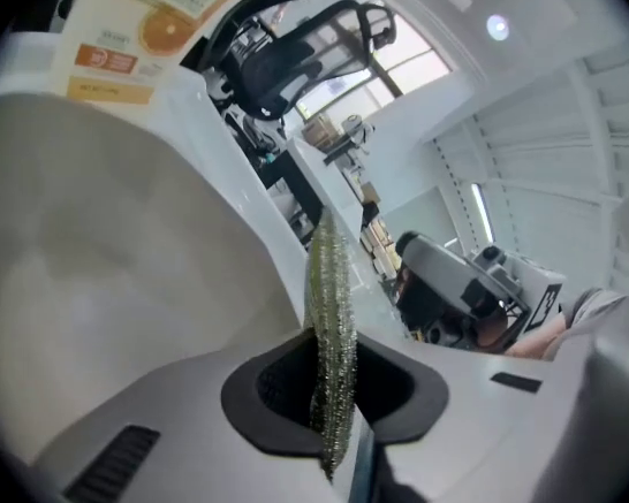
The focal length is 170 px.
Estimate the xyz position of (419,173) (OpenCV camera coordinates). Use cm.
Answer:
(242.6, -182.7, 338.1)

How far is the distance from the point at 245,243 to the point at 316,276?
0.09 m

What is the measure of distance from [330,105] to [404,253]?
538.4 centimetres

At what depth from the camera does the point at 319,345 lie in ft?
0.25

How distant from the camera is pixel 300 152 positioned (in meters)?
0.49

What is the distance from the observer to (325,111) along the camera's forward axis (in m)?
3.87

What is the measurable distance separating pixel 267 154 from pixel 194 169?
1346mm

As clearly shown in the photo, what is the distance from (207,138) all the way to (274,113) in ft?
3.00

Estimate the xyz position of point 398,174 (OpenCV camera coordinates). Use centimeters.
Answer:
(194.6, -182.5, 358.3)

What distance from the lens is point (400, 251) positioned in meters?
0.12

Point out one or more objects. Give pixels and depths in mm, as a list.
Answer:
- scrubber (333, 326): 78 mm

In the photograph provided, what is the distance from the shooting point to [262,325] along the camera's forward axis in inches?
5.70

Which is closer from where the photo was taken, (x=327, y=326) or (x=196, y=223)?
(x=327, y=326)

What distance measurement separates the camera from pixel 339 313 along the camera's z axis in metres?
0.08

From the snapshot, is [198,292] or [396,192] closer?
[198,292]

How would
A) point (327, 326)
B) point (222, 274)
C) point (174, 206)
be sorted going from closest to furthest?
1. point (327, 326)
2. point (174, 206)
3. point (222, 274)

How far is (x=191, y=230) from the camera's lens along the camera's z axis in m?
0.13

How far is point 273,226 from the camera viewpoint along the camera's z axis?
180 mm
